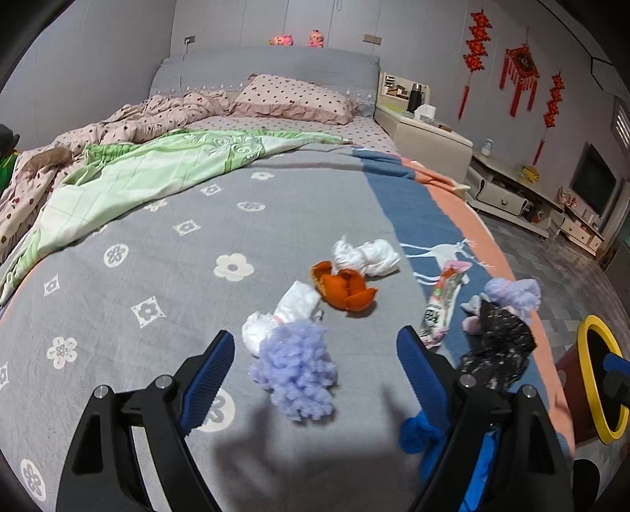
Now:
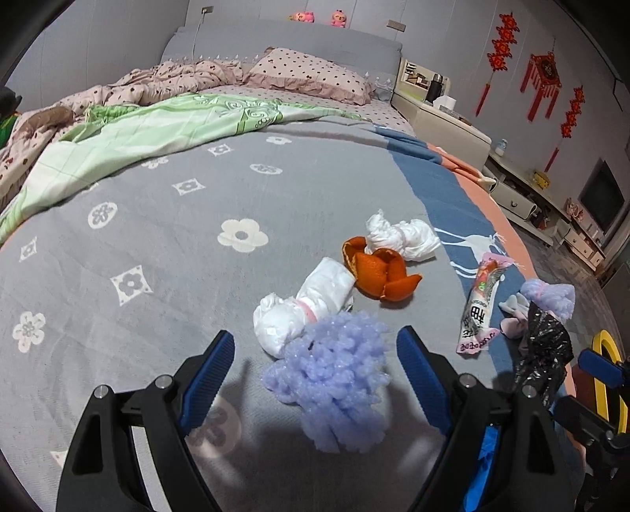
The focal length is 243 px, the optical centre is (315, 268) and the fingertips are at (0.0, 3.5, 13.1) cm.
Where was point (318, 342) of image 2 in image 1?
[279, 340]
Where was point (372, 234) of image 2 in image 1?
[336, 258]
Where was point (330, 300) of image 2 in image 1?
[298, 313]
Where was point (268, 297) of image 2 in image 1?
[254, 314]
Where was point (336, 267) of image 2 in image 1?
[304, 288]
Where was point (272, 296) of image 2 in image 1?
[256, 313]
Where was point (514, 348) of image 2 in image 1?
[476, 343]
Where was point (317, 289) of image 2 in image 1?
[288, 306]
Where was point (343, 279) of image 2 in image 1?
[310, 297]
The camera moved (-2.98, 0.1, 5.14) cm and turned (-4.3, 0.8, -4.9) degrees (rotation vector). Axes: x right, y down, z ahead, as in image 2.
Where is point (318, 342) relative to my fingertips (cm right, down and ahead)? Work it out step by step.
In image 1: (279, 340)
Lens distortion: small
Corrected for the turn = (279, 340) rotated by (4.3, -0.8, 4.9) degrees = (271, 317)
Shift in x = 271 − 318 = -47 px
Pixels from centre = 271 − 315 = -44 px
Depth = (focal length × move right − pixels from centre × move ahead) / shift = (243 × (-2.98) − (-44) × 5.14) / (-47) = (-724.14 − (-226.16)) / (-47) = -497.98 / (-47) = 10.6 cm
Right of the camera = (x − centre x) × depth / focal length = (318 − 315) × 10.6 / 243 = 0.1 cm
Down from the camera = (y − centre y) × depth / focal length = (342 − 268) × 10.6 / 243 = 3.2 cm
From the fingertips = (right, down, depth) − fingertips = (0.1, 3.2, 10.6) − (0.0, 3.5, 13.1) = (0.1, -0.3, -2.5) cm
Would the fingertips close on that exact spot? yes
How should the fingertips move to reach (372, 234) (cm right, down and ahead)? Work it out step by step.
In image 1: (336, 258)
Lens distortion: small
Corrected for the turn = (336, 258) rotated by (4.3, -0.8, 4.9) degrees = (334, 241)
Shift in x = 334 − 372 = -38 px
Pixels from centre = 334 − 315 = 19 px
Depth = (focal length × move right − pixels from centre × move ahead) / shift = (243 × (-2.98) − 19 × 5.14) / (-38) = (-724.14 − 97.66) / (-38) = -821.8 / (-38) = 21.6 cm
Right of the camera ≈ 5.2 cm
Down from the camera ≈ -3.1 cm
From the fingertips = (right, down, depth) − fingertips = (5.2, -3.1, 21.6) − (0.0, 3.5, 13.1) = (5.2, -6.6, 8.5) cm
Would the fingertips close on that exact spot? no
